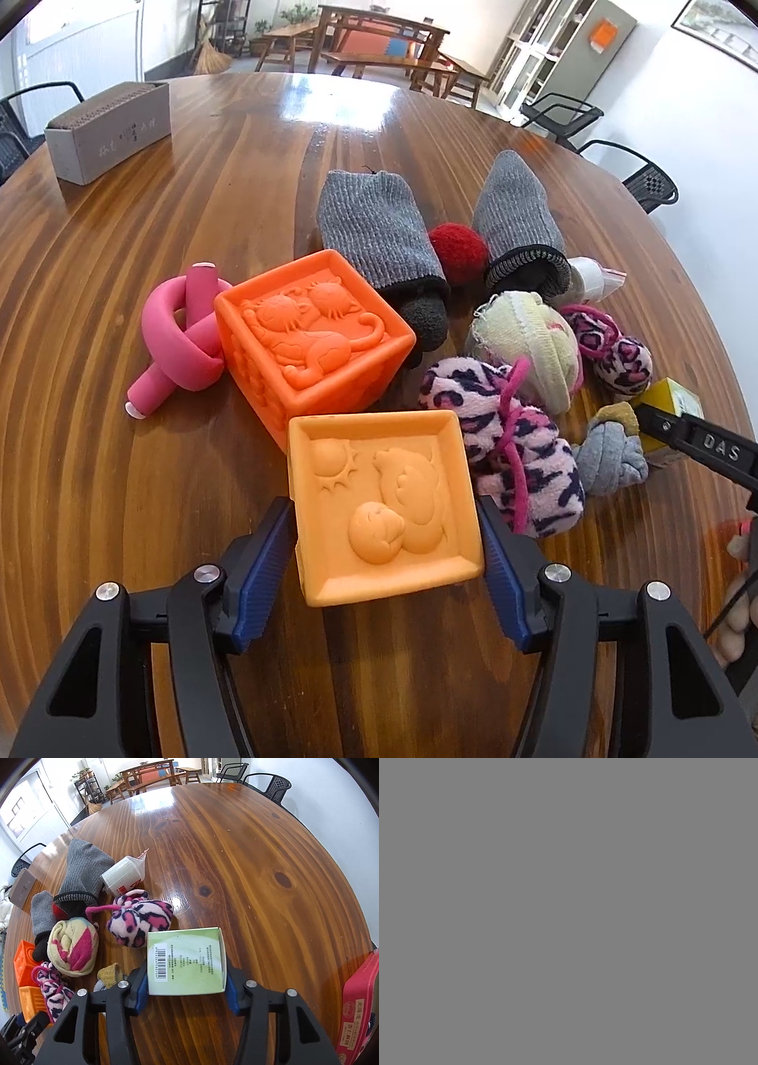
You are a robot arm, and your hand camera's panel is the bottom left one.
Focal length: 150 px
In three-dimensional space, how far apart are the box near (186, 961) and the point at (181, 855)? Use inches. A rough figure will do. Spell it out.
six inches
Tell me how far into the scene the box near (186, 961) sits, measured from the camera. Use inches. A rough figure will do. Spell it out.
four inches
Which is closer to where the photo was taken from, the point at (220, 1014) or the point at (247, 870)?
the point at (220, 1014)
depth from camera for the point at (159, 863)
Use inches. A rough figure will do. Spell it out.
seven inches
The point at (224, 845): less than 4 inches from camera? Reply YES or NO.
NO
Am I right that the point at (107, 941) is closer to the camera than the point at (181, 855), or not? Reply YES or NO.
YES
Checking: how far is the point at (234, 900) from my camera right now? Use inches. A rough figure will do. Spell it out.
six inches
